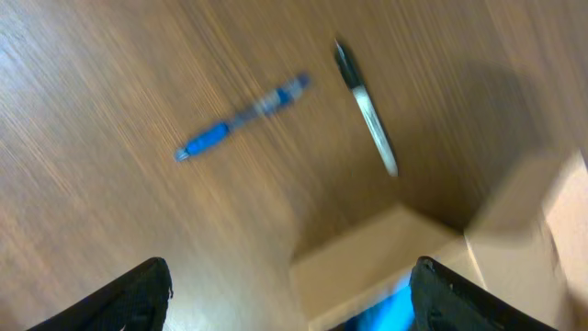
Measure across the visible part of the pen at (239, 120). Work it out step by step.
True size ≈ 14.6 cm
Edge pixels: (175, 158), (309, 81)
Size in the image = √((309 − 175)² + (158 − 81)²) = 155 px
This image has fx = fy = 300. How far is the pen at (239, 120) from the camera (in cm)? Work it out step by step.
Distance = focal length × true size ÷ size in the image = 300 × 14.6 ÷ 155 = 28.3 cm
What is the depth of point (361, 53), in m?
0.29
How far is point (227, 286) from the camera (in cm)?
30.2
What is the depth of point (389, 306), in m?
0.25
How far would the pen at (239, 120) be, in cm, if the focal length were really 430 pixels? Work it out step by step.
Distance = focal length × true size ÷ size in the image = 430 × 14.6 ÷ 155 = 40.5 cm
